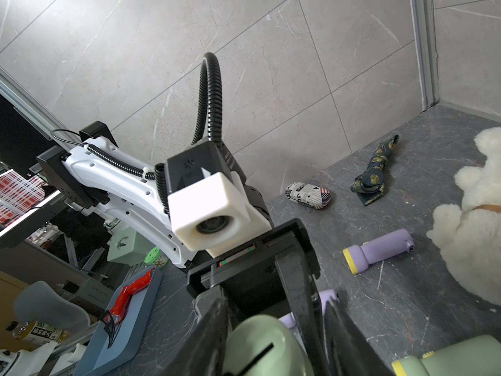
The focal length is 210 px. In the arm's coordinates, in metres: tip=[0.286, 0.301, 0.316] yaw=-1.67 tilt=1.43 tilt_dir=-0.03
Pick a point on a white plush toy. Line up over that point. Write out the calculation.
White plush toy: pixel (499, 242)
Going straight down, the gripper lands at: (313, 345)
Offset right in the picture: about 0.190 m
Offset up in the picture: about 0.122 m
Picture right, in the arm's axes = (cos(yaw), sin(yaw)) = (cos(-1.67), sin(-1.67)) = (-0.099, -0.995)
Picture up, in the arm's axes = (-sin(yaw), cos(yaw)) = (0.995, -0.099)
Move = offset right * picture right + offset up * picture up = 0.190 * (-0.099, -0.995) + 0.122 * (0.995, -0.099) = (0.103, -0.201) m
New position = tip + move = (0.286, 0.301) + (0.103, -0.201) = (0.389, 0.100) m
Distance to move = sqrt(0.103^2 + (-0.201)^2) = 0.226 m
Already lined up (within 0.02 m)? 0.226 >= 0.02, so no
